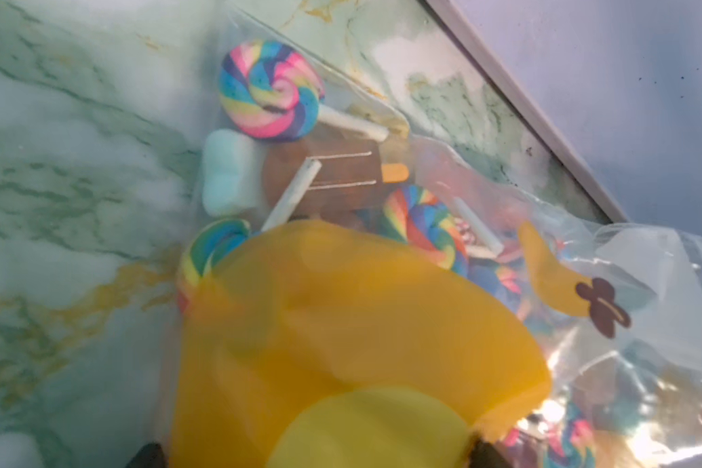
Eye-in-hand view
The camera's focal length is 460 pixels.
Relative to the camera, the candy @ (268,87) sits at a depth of 11 centimeters.
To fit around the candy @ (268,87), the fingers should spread 3 centimeters.
